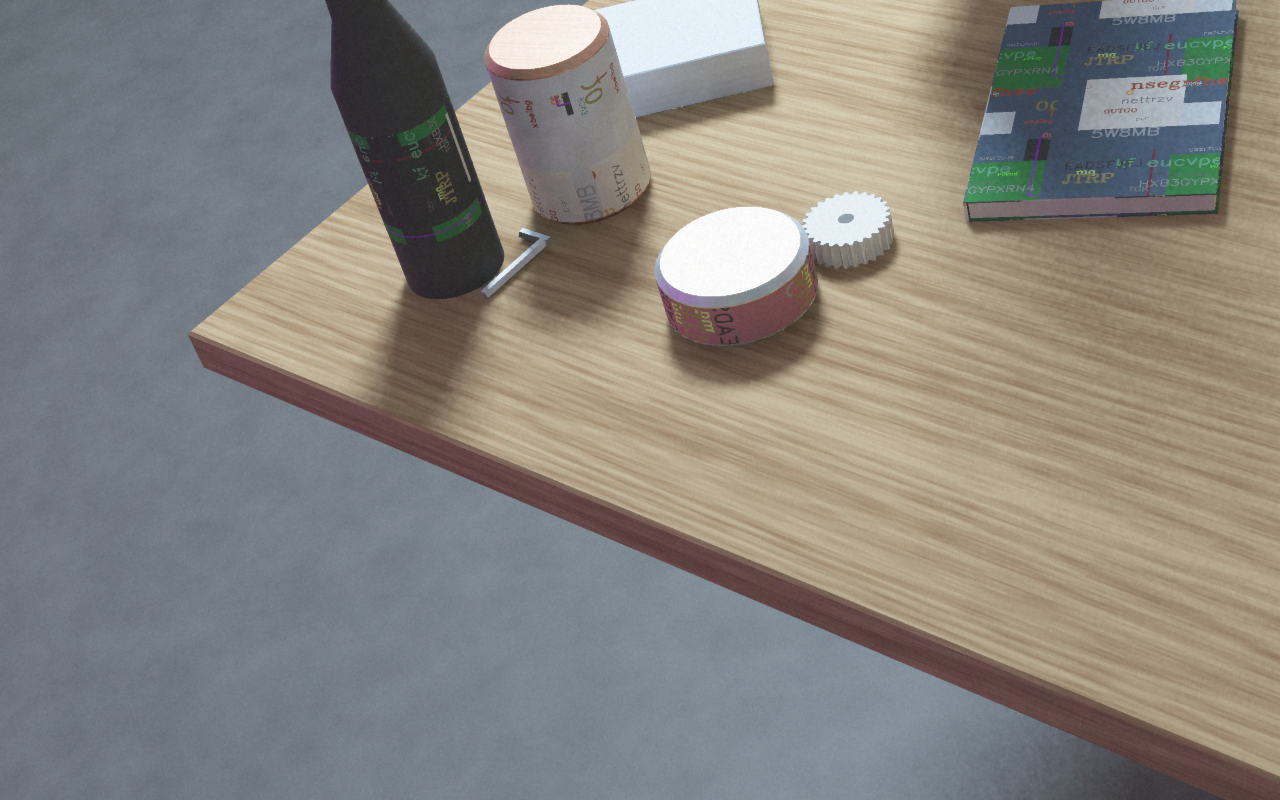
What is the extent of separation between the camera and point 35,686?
2.10 m

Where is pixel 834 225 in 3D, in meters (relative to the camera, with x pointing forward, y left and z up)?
(1.154, -0.107, 0.096)

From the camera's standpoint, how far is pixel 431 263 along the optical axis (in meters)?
1.20

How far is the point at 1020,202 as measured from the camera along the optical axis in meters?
1.14

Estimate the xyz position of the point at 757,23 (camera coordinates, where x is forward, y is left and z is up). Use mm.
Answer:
(1304, -73, 234)

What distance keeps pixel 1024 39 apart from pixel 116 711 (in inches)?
47.51

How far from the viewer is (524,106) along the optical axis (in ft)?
3.90

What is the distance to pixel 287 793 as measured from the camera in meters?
1.92

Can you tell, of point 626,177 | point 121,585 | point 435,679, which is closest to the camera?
point 626,177

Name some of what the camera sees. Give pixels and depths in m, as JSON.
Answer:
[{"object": "box", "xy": [688, 50], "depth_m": 1.299}, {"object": "gear", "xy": [849, 229], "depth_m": 1.148}]

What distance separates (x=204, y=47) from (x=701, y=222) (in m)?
2.05

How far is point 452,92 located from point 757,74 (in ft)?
5.04

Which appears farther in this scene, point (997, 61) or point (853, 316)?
point (997, 61)

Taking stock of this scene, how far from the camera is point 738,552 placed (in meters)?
1.00

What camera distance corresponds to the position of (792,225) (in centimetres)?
113.1

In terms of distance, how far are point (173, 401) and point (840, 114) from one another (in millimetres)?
1336

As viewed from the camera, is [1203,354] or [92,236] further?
[92,236]

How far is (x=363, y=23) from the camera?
111.5cm
